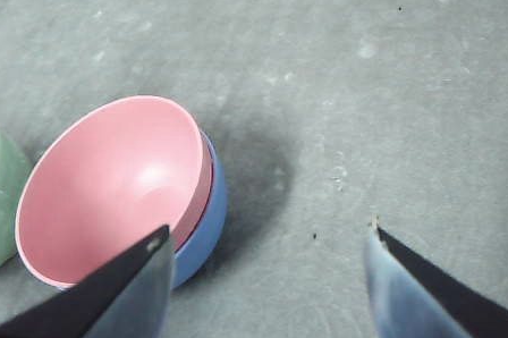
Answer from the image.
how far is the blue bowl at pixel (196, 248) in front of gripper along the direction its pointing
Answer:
around 170 mm
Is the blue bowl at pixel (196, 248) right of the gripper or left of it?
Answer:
left
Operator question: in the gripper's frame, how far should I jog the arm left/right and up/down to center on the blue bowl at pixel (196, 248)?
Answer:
left: 47 mm, then down: 115 mm
